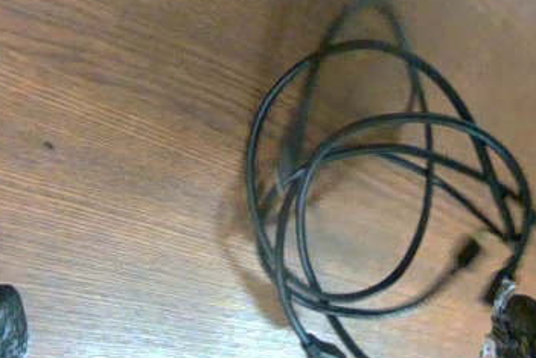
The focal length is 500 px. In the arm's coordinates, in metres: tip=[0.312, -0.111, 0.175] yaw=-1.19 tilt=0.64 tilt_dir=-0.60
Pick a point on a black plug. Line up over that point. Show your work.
Black plug: at (326, 357)
Going straight down, the gripper lands at: (76, 168)
Error right in the picture ~ 0.162 m
Error up in the picture ~ -0.148 m
Picture right, in the arm's axes = (cos(yaw), sin(yaw)) = (cos(-1.19), sin(-1.19)) = (0.372, -0.928)
Picture up, in the arm's axes = (-sin(yaw), cos(yaw)) = (0.928, 0.372)
Move = error right * picture right + error up * picture up = 0.162 * (0.372, -0.928) + (-0.148) * (0.928, 0.372) = (-0.077, -0.205) m
Goal = tip + move = (0.312, -0.111) + (-0.077, -0.205) = (0.235, -0.316) m
Distance to move = sqrt((-0.077)**2 + (-0.205)**2) = 0.219 m
Lined up already (within 0.02 m)? 0.219 >= 0.02, so no
